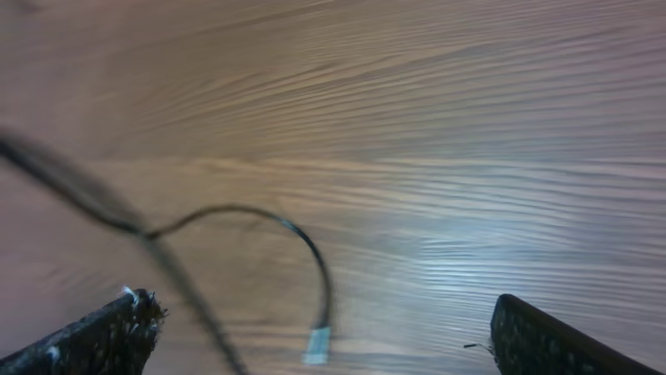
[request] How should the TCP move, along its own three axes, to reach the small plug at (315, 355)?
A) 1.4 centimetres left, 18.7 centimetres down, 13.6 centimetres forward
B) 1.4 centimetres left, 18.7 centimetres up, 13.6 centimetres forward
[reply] A
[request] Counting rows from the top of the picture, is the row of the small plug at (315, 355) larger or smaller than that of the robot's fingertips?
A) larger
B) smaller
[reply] A
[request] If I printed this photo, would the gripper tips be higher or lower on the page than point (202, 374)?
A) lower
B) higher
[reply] B
